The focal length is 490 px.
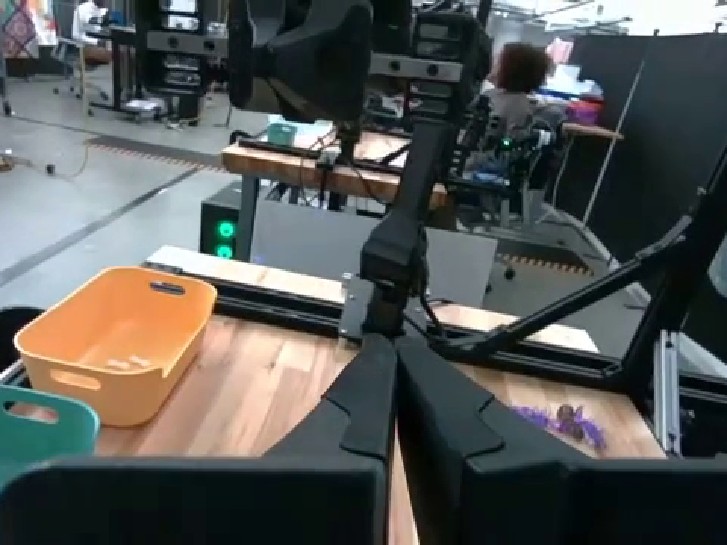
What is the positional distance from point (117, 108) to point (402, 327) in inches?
230.96

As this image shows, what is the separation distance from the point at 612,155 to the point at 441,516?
446.9 centimetres

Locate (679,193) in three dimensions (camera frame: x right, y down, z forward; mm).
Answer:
(1991, -502, 3108)

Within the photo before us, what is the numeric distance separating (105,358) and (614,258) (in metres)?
3.822

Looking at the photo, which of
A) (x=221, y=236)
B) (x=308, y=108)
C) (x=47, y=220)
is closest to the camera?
(x=308, y=108)

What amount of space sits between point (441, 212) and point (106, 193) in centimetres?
271.9

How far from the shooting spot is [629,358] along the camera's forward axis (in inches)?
27.05

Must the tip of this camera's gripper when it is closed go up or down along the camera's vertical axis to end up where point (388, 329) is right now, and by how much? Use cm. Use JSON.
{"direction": "down", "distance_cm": 6.0}

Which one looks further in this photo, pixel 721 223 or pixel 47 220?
pixel 47 220

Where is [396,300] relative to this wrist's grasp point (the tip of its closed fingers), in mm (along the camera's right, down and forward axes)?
(36, 19, 570)

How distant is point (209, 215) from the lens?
2.197 meters

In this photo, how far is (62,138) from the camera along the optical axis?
441.3cm

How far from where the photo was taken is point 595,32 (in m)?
4.449

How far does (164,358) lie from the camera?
1.912 feet

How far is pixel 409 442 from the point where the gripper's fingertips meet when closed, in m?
0.024

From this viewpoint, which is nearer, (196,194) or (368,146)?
(368,146)

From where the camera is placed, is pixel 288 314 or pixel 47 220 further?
pixel 47 220

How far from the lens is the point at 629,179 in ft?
12.042

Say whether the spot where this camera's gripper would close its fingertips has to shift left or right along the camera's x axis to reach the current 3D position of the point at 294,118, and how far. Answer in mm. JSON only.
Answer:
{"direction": "left", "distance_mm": 46}

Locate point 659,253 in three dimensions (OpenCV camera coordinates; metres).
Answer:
(0.374, -0.024, 0.622)

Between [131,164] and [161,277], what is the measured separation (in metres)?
3.998

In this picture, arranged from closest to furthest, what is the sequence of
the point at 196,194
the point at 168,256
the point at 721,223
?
the point at 721,223 → the point at 168,256 → the point at 196,194

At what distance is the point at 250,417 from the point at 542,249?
3505mm

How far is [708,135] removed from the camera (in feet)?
9.690

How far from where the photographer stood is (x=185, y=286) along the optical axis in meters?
0.618

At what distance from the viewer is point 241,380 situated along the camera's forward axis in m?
0.581

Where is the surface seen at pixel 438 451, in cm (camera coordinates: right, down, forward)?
(1.1, 2.7, 7.3)
